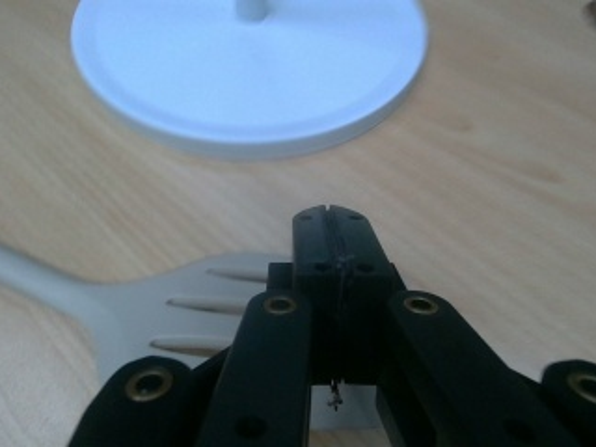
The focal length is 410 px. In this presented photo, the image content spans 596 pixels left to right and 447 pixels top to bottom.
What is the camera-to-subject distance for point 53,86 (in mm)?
220

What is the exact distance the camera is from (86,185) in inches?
7.34

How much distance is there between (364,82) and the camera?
217 millimetres

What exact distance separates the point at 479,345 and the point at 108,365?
123 millimetres

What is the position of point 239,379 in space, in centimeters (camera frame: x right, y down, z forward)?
(-0.8, 2.2, 5.7)

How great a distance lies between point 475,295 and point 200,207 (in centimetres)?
12.4

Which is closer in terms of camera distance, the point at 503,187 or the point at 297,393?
the point at 297,393

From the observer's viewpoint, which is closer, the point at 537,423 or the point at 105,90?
the point at 537,423

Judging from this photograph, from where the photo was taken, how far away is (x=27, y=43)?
0.779 feet

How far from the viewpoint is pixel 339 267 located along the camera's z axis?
0.275ft

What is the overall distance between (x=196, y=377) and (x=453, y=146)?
0.188 meters

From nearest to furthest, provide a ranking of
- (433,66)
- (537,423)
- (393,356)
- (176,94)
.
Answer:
(537,423)
(393,356)
(176,94)
(433,66)

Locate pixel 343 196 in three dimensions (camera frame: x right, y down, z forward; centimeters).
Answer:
(2.1, -1.3, 19.0)

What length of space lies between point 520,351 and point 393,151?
4.14 inches

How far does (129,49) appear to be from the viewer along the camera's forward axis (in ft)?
0.731

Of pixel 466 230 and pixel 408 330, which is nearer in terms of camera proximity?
pixel 408 330

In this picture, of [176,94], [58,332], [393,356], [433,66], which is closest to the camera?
[393,356]

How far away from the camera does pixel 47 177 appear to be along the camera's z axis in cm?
18.8

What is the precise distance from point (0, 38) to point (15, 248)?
15.4cm

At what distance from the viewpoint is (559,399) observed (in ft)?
0.189

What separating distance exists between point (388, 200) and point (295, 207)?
4.4cm

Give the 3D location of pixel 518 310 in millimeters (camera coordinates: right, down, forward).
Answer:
(90, 35, 167)

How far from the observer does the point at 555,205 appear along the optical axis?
195mm
